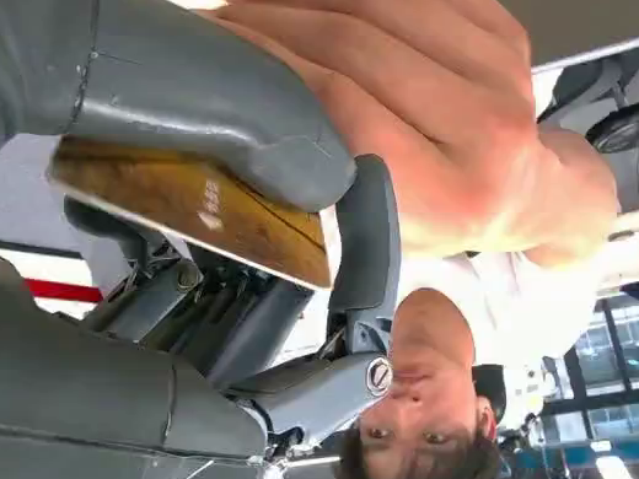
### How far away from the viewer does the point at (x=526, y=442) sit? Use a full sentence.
The picture puts the point at (x=526, y=442) at a depth of 71.6in.

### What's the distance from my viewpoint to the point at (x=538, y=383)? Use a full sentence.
The point at (x=538, y=383) appears at a camera distance of 69.9in.

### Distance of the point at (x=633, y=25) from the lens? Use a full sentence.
The distance between the lens and the point at (x=633, y=25) is 8.6in.

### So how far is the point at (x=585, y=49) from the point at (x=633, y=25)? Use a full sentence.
The point at (x=633, y=25) lies at a distance from the point at (x=585, y=49) of about 0.8in.

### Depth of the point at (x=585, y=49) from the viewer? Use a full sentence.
The distance between the lens and the point at (x=585, y=49) is 8.7in.

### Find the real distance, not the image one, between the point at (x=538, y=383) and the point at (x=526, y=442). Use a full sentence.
The segment joining the point at (x=538, y=383) and the point at (x=526, y=442) has a length of 9.0in.

